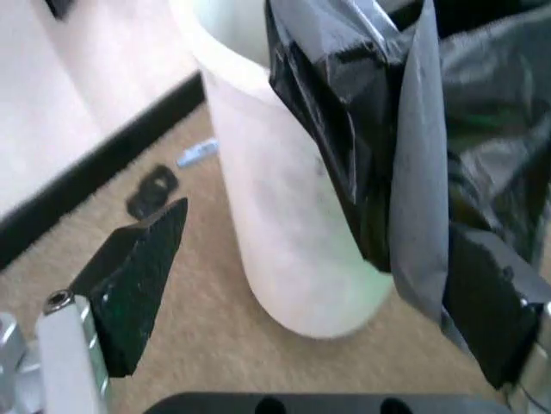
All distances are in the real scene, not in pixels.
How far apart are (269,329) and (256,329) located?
0.016 metres

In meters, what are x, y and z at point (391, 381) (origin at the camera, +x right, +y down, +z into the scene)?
(0.136, 0.152, 0.325)

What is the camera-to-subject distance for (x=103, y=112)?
0.429 meters

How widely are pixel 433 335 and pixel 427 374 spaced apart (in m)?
0.041

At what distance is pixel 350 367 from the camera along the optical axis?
333mm

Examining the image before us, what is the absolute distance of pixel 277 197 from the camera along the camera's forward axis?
0.651 feet

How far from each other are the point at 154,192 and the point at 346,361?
1.166ft

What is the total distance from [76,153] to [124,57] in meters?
0.132

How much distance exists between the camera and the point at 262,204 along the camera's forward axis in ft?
0.701

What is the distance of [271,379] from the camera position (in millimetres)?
326

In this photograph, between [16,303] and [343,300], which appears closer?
[343,300]

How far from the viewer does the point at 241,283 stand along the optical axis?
387 millimetres

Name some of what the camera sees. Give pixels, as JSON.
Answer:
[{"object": "bag", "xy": [379, 155]}]

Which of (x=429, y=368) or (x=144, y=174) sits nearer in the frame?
(x=429, y=368)

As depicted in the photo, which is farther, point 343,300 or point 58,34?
point 58,34

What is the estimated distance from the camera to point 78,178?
17.02 inches

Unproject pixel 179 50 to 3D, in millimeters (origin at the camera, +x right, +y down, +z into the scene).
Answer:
(-171, -213, 500)

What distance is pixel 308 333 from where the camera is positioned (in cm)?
33.3
